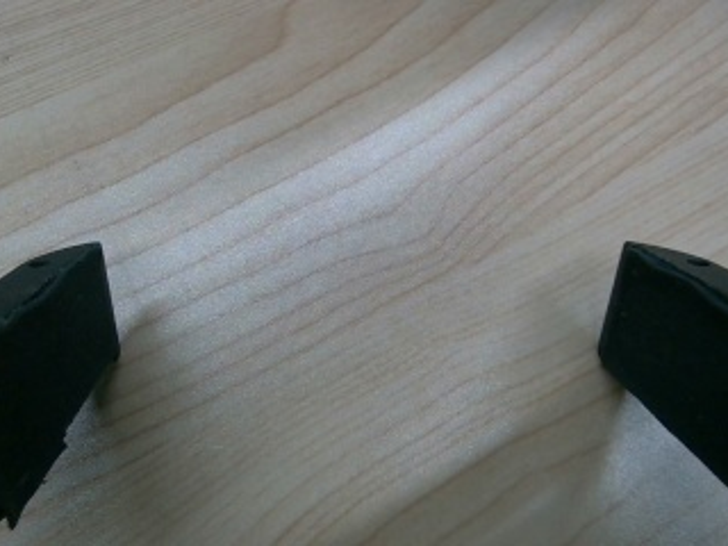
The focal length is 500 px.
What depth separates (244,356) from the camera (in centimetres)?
9.6

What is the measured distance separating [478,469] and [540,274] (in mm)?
43

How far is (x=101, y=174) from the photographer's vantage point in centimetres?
10.8

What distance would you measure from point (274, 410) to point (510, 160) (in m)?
0.078

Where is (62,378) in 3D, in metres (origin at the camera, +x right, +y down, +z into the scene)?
(-0.044, 0.016, 0.069)

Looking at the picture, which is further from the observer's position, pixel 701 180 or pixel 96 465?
pixel 701 180

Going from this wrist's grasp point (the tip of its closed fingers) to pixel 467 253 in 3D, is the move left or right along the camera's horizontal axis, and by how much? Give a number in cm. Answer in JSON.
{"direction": "right", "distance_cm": 2.2}

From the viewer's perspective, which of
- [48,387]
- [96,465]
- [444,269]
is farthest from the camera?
[444,269]

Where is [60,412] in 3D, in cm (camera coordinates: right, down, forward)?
(-4.5, 2.1, 6.9)

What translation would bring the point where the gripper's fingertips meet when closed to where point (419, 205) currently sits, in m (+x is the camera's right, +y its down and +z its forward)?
(0.012, -0.017, 0.000)

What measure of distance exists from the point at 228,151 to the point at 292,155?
0.049 feet

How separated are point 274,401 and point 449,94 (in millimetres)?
85

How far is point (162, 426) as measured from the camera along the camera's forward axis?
0.295 feet

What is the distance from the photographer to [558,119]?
125mm

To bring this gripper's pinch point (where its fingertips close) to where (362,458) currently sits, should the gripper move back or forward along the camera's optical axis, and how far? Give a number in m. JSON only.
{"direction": "back", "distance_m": 0.021}

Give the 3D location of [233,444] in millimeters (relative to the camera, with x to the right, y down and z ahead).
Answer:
(-24, 32, 90)

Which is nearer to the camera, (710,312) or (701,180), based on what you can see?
(710,312)

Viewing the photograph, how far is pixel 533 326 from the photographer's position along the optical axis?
10.4 cm

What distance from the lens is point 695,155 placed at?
0.124m

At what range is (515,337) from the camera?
10.2 cm

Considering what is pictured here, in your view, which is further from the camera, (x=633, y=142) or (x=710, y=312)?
(x=633, y=142)

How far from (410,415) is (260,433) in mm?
29

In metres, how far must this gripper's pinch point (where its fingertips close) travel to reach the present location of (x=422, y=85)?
0.053

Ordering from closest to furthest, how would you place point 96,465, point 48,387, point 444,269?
point 48,387 → point 96,465 → point 444,269

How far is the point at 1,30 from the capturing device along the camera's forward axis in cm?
12.2

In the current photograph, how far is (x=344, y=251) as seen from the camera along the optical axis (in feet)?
0.349

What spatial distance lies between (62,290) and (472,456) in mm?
75
